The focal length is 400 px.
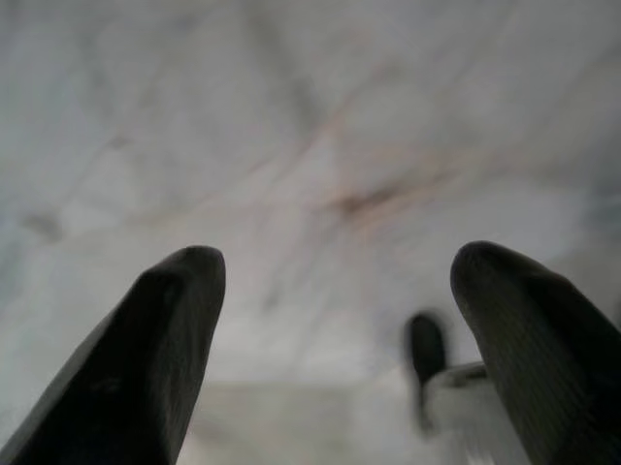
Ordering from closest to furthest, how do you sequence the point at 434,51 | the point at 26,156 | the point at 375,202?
the point at 375,202 → the point at 434,51 → the point at 26,156

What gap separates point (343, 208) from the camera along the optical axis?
27.00 inches

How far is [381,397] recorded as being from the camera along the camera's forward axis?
66.8 cm

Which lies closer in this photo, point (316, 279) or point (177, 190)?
point (316, 279)

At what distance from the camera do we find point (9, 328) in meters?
0.858

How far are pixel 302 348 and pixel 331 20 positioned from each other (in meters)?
0.634

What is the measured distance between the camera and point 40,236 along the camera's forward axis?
0.838 m

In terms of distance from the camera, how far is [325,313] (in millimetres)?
686

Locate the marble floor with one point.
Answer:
[291, 116]

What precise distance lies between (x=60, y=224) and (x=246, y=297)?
1.465 ft

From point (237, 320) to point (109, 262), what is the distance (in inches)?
12.10

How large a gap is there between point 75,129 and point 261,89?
0.407 meters

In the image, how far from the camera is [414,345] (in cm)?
64.4

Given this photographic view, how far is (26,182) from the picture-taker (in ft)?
2.763

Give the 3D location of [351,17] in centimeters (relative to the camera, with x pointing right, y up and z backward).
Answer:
(7.7, 42.5, -77.0)

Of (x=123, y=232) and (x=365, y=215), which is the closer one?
(x=365, y=215)

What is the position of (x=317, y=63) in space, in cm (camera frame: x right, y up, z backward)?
(1.0, 33.3, -76.8)

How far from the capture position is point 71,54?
32.27 inches
